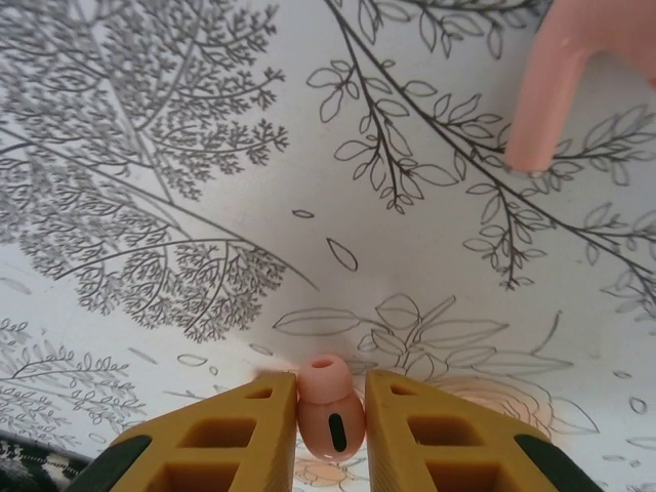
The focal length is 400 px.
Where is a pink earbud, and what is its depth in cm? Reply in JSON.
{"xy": [329, 412], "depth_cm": 8.9}
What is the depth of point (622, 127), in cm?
5.6
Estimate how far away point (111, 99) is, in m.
0.07
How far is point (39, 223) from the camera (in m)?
0.09
